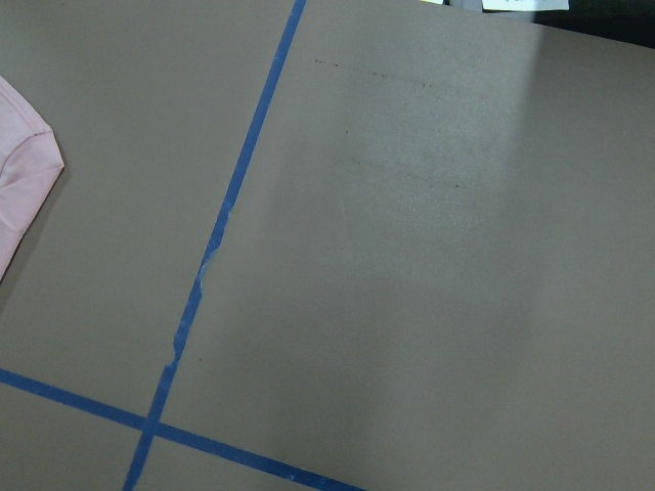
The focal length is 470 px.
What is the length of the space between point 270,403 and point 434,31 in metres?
0.338

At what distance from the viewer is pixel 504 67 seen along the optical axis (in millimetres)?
400

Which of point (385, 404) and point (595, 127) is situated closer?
point (385, 404)

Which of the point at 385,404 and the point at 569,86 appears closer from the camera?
the point at 385,404

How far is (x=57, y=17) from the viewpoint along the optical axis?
440 millimetres

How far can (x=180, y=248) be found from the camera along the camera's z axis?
385 mm

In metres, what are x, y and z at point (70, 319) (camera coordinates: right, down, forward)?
(-0.207, 0.061, 0.379)

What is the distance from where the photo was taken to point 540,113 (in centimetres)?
38.9

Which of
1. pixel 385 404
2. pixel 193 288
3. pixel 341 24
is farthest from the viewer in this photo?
pixel 341 24

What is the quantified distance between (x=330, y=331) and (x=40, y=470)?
24.2cm

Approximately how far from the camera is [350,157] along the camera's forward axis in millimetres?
392

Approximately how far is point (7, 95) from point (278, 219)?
27.6 centimetres

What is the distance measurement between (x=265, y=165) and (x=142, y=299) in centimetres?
14.7

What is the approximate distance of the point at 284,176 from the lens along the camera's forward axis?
392mm

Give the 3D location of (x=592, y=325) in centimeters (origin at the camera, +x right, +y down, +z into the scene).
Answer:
(19.6, 6.1, 35.2)

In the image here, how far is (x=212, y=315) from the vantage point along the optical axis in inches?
14.64

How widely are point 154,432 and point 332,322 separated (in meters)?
0.157

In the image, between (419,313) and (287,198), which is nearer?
(419,313)

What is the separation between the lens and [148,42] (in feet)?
1.402

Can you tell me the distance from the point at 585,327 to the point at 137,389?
1.122ft

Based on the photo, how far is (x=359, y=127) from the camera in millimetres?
397

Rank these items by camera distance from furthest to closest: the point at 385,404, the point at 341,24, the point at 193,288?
the point at 341,24 → the point at 193,288 → the point at 385,404

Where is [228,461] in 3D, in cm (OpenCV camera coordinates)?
(-7.4, 16.1, 34.9)
